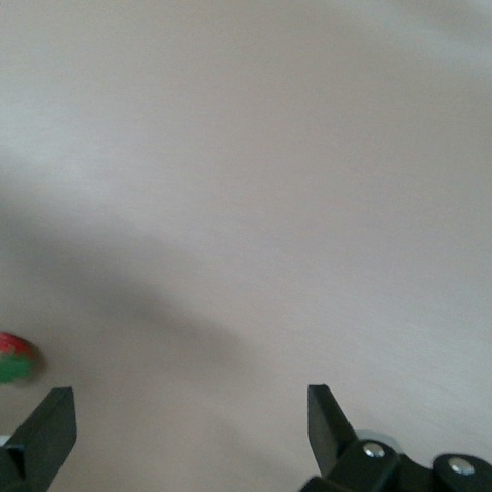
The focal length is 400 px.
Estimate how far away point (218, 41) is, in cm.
29.9
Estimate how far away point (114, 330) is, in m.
0.277
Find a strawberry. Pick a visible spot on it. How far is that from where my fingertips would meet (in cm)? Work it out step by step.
Where the fingertips would meet: at (191, 392), depth: about 16.4 cm
Strawberry: at (6, 361), depth: about 26.6 cm
Forward = object depth - fingertip depth = 26.6 - 16.4 = 10.2 cm
Right of the fingertips: about -13.2 cm
Down from the fingertips: about 1.7 cm
Distance = sqrt(forward^2 + right^2 + down^2) = sqrt(10.2^2 + (-13.2)^2 + 1.7^2) = 16.8 cm
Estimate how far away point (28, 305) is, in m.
0.283
